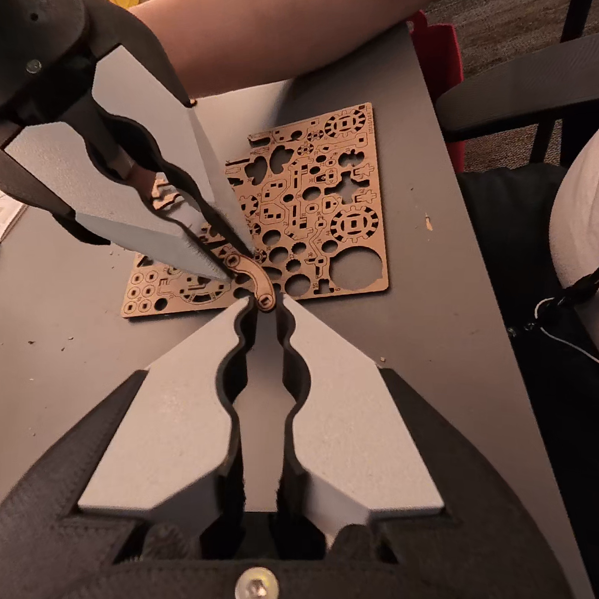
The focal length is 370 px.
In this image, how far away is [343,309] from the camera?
0.221 metres

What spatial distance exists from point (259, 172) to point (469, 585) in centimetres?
29.1

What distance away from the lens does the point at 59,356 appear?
255mm

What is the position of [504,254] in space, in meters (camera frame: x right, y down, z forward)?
(0.181, -0.037, 0.355)

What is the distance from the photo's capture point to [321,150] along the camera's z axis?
0.289m

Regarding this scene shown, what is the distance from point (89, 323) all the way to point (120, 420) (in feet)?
0.727

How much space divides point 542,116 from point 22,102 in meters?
0.450

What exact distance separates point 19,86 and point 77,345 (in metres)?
0.168

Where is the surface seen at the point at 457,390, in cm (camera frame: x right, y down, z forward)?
(7.5, 4.5, 18.3)

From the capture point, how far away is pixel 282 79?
328 millimetres

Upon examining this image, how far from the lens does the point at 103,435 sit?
7.2 cm

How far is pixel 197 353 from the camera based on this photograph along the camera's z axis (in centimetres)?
9.9

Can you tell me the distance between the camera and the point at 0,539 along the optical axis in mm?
53

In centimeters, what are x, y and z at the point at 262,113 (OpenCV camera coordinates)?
(-3.4, -16.0, 33.8)

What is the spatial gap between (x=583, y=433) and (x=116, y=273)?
36.1cm

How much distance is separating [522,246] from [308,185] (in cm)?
20.8

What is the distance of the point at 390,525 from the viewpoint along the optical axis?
60 millimetres

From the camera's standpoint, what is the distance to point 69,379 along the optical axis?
24.2 centimetres
